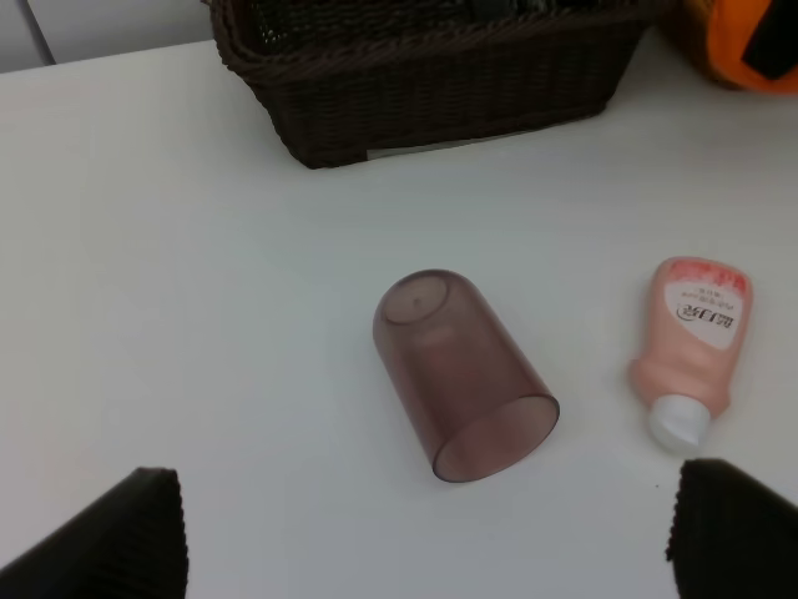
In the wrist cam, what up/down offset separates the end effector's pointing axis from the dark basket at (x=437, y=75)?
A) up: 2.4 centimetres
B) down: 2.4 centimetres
A
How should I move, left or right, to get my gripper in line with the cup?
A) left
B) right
B
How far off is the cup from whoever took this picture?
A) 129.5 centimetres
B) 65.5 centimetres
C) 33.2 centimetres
C
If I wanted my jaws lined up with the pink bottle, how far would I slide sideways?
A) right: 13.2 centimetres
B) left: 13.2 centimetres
A
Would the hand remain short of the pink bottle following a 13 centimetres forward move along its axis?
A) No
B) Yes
B
